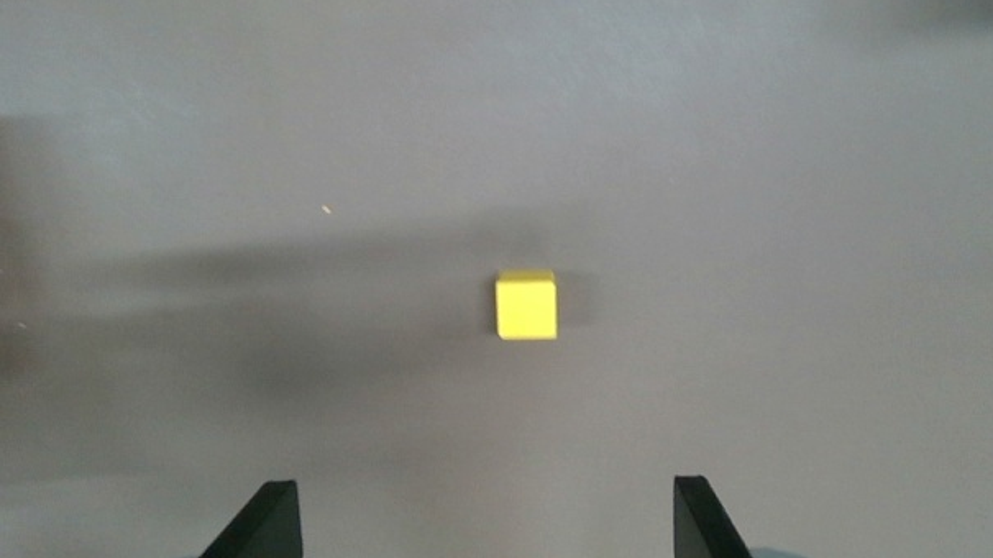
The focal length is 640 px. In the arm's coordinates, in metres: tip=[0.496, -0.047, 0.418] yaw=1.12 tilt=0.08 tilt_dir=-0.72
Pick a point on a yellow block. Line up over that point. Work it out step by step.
Yellow block: at (527, 292)
Going straight down, the gripper lands at: (522, 235)
Error right in the image ~ 0.005 m
Error up in the image ~ -0.042 m
Image right, in the arm's axes = (cos(yaw), sin(yaw)) = (cos(1.12), sin(1.12)) = (0.436, 0.900)
Image up, in the arm's axes = (-sin(yaw), cos(yaw)) = (-0.900, 0.436)
Move = error right * image right + error up * image up = 0.005 * (0.436, 0.900) + (-0.042) * (-0.900, 0.436) = (0.040, -0.014) m
Target = tip + move = (0.496, -0.047) + (0.040, -0.014) = (0.536, -0.061) m
Distance to move = sqrt(0.040**2 + (-0.014)**2) = 0.042 m
Lined up before the move (within 0.02 m)? 0.042 >= 0.02, so no
